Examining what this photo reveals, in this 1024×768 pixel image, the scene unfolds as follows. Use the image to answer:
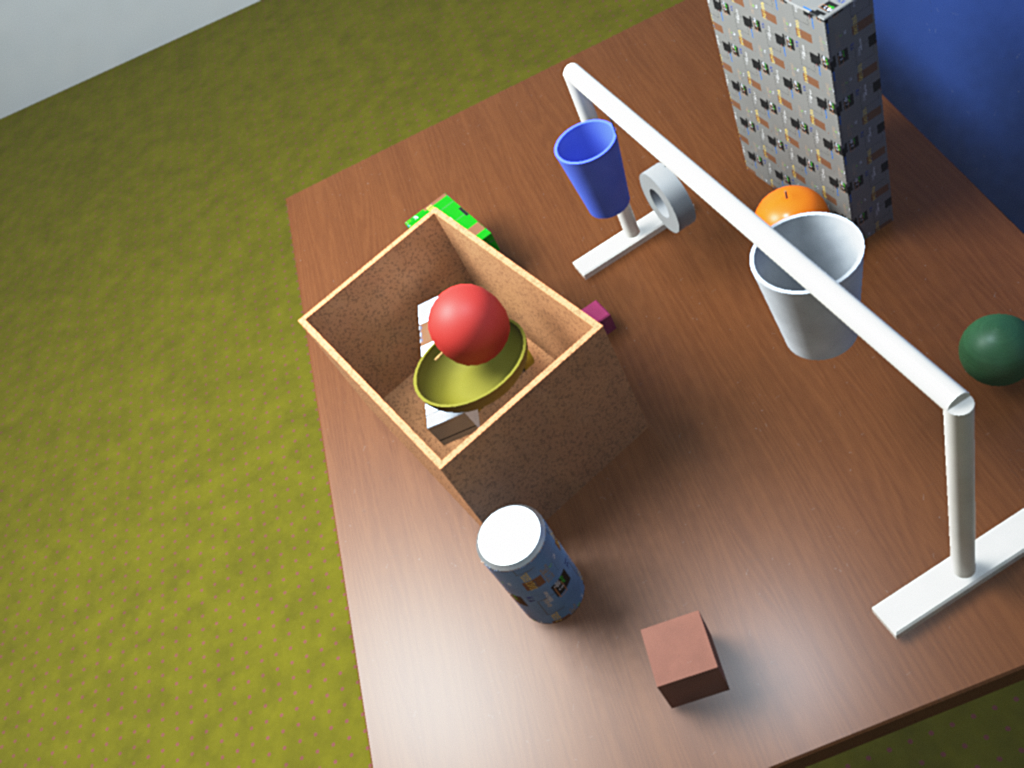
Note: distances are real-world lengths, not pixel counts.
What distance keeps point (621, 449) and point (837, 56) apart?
0.430m

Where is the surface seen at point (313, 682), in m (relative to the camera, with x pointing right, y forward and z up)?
(-0.353, 1.722, -0.530)

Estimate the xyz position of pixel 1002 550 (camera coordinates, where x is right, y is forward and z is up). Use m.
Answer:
(0.407, 0.804, -0.138)

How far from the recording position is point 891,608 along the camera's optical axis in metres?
0.809

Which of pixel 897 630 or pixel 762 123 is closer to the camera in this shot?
pixel 897 630

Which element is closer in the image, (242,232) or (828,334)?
(828,334)

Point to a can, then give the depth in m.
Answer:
(530, 563), 0.838 m

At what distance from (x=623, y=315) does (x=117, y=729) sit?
1325 mm

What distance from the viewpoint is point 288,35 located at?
3.281 meters

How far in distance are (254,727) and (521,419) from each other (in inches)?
43.23

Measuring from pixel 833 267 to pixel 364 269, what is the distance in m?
0.504

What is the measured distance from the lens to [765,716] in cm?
80.5

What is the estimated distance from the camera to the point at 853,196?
3.323 ft

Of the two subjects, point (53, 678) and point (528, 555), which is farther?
point (53, 678)

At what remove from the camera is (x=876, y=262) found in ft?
3.419

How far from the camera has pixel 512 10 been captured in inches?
112.15

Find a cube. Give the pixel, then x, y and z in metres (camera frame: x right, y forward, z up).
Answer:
[684,659], at (0.143, 0.804, -0.229)

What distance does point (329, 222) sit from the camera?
4.767 ft

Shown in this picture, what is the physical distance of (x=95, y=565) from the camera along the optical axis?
82.54 inches
